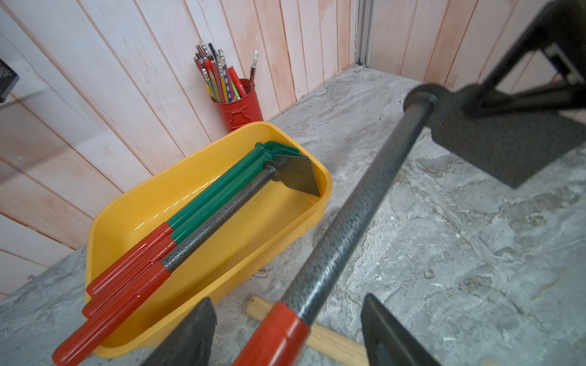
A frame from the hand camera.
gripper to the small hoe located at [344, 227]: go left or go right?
right
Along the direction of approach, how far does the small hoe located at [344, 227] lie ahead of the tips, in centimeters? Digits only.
4.4
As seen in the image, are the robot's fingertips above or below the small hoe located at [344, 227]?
below
